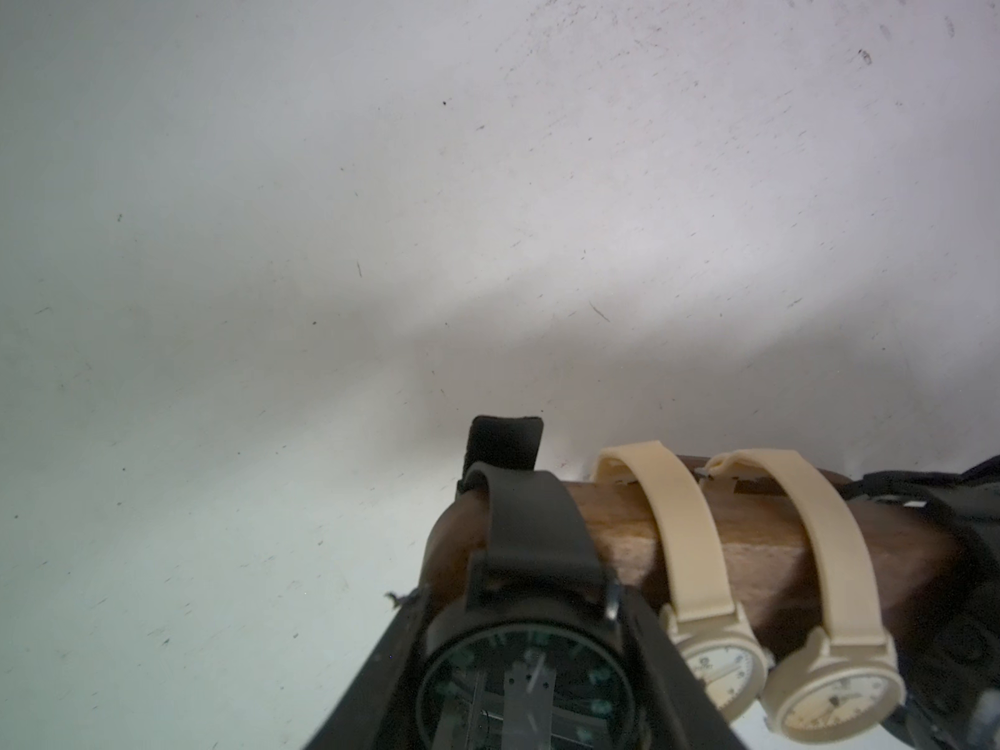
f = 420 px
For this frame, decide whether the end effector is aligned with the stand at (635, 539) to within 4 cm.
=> Yes.
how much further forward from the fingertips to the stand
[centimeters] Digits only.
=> 1.0
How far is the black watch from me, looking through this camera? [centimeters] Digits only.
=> 7.5
